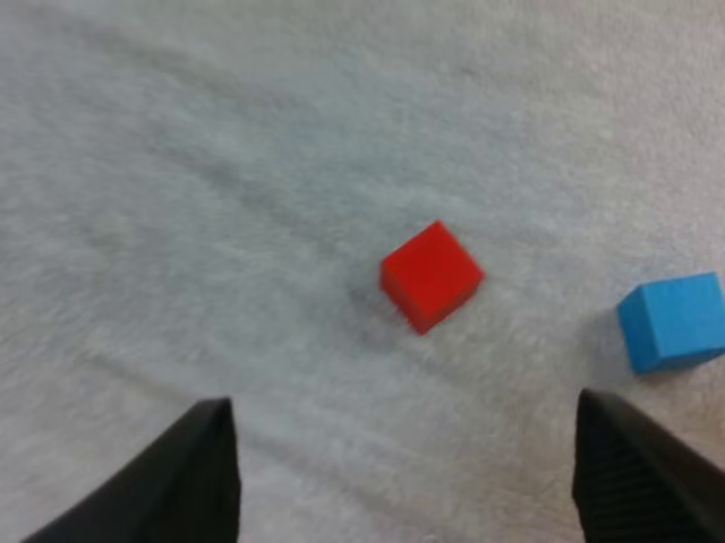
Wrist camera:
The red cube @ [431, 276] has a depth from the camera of 35.3 cm.
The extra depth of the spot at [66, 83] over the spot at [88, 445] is 7.6 cm.
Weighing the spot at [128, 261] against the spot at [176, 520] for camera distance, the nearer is the spot at [176, 520].
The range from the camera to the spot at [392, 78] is 43.8 cm.
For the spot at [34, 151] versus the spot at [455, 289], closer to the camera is the spot at [455, 289].
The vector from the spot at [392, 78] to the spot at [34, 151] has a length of 22.4 cm.
